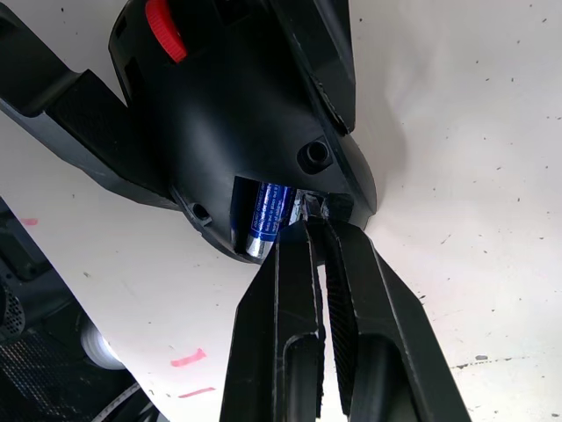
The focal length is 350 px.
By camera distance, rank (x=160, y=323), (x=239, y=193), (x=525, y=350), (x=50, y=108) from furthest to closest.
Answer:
(x=160, y=323)
(x=525, y=350)
(x=239, y=193)
(x=50, y=108)

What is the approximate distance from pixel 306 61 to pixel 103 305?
16.2cm

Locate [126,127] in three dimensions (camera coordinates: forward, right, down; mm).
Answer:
(99, -44, -23)

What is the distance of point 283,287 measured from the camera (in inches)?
2.64

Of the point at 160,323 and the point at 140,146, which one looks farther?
the point at 160,323

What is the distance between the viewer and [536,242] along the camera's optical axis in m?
0.119

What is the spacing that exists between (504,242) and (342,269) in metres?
0.084

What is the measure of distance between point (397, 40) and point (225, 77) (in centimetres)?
5.6

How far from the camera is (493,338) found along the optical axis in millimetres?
138

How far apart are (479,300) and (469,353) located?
28 mm

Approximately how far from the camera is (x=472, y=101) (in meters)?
0.107

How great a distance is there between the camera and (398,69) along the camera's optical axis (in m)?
0.109

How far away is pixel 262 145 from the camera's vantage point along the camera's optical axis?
89mm

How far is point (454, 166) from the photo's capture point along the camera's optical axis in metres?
0.116

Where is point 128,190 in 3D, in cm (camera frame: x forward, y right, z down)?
(10.3, -4.5, -0.5)

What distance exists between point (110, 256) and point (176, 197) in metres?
0.079

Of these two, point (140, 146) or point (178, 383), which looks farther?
point (178, 383)

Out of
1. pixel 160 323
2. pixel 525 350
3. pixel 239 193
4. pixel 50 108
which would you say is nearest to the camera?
pixel 50 108

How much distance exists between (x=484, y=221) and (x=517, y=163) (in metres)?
0.022

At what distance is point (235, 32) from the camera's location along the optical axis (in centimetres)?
8.6

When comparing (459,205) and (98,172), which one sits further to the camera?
(459,205)

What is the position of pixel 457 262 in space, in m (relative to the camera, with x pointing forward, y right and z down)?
(0.128, 0.067, 0.021)

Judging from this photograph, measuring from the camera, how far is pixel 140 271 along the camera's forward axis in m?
0.165
